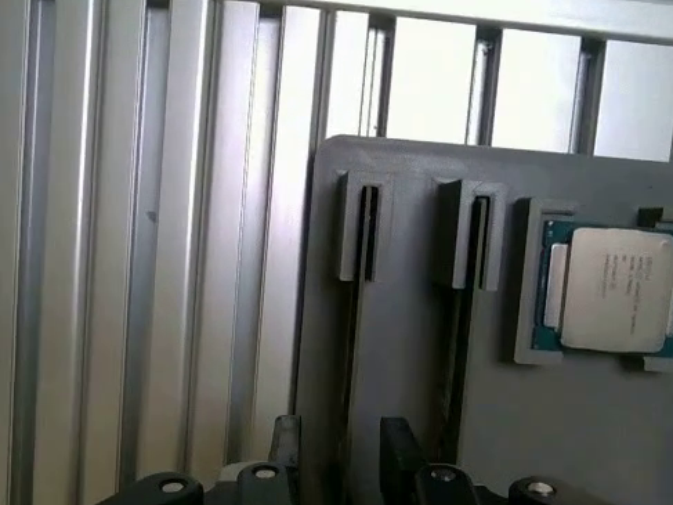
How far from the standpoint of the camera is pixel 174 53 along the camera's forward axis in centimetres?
19.5

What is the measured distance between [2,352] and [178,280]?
0.070 metres

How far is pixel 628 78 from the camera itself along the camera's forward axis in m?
0.213

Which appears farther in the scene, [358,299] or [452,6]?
[452,6]

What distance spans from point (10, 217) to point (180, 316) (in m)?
0.071

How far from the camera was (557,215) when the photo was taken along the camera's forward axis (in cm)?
19.4

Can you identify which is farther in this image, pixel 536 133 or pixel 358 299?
pixel 536 133

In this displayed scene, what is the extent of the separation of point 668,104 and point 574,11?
0.164 feet

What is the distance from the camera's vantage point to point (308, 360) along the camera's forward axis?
0.200m

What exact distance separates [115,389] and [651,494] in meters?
0.208

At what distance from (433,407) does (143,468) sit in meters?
0.111

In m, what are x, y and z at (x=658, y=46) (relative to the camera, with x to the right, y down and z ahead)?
(0.120, -0.077, 0.215)

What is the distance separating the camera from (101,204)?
0.635 feet

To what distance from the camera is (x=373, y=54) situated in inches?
8.11

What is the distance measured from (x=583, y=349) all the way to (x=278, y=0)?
0.558ft

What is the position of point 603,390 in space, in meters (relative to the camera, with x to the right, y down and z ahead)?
(0.100, 0.052, 0.208)

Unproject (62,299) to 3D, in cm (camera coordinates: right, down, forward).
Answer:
(-10.1, 1.7, 19.2)

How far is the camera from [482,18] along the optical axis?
8.14 inches

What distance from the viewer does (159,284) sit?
19.7 cm

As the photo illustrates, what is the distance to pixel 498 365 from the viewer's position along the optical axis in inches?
8.00
